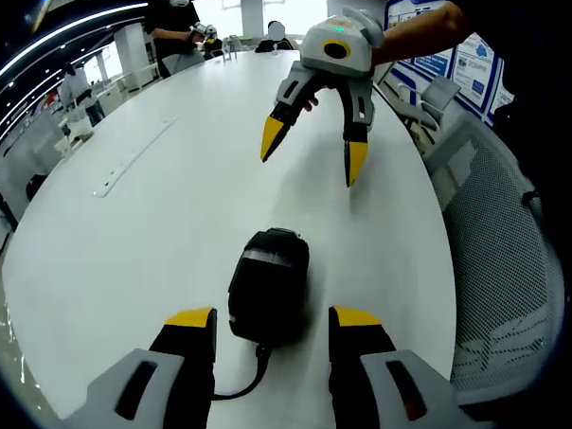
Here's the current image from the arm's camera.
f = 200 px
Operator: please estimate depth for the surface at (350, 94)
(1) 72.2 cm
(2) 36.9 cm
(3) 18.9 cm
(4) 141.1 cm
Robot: (3) 18.9 cm
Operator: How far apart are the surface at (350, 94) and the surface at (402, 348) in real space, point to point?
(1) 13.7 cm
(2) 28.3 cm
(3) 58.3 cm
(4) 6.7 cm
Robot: (2) 28.3 cm
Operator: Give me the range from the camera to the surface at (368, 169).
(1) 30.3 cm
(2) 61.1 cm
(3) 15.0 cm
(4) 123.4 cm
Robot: (1) 30.3 cm
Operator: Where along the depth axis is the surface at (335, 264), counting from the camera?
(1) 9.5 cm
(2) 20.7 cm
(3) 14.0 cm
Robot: (2) 20.7 cm
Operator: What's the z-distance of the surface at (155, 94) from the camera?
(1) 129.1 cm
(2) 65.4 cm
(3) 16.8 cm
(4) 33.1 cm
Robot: (2) 65.4 cm
